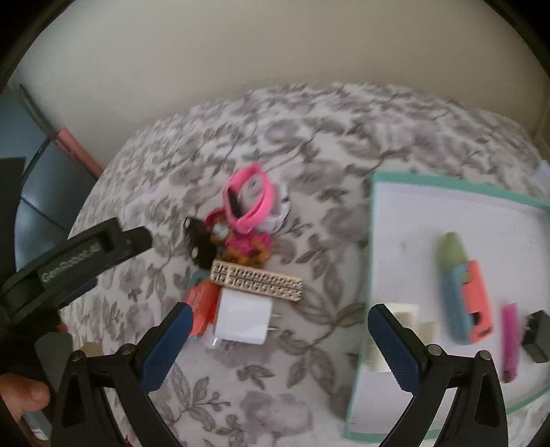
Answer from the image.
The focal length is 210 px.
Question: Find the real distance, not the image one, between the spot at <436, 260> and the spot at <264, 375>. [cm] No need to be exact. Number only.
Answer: 19

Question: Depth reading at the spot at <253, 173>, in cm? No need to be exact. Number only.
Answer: 21

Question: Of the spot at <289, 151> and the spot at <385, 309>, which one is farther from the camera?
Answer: spot at <289, 151>

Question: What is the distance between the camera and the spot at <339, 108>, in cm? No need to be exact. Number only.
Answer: 29

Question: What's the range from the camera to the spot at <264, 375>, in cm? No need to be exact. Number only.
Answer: 16

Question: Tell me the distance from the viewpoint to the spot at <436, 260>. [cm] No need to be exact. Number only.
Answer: 16

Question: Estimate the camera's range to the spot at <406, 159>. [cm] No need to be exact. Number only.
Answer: 21

